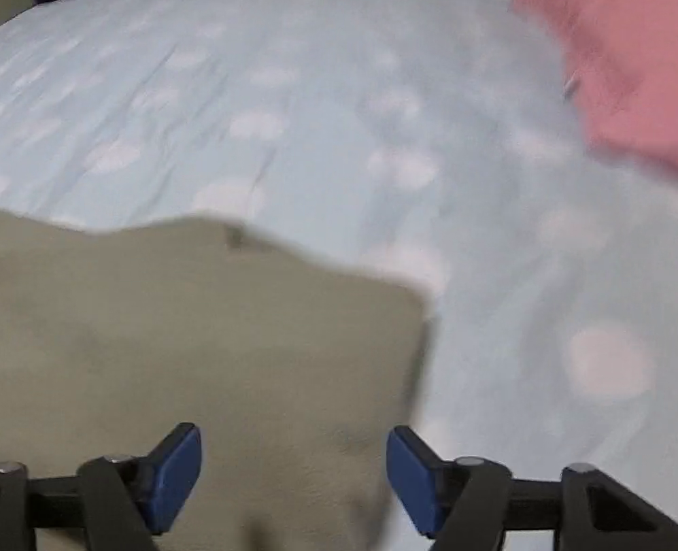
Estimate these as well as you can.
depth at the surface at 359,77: 66.1 cm
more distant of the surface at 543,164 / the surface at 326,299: the surface at 543,164
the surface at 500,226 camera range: 44.0 cm
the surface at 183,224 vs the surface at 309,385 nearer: the surface at 309,385
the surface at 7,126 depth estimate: 62.7 cm
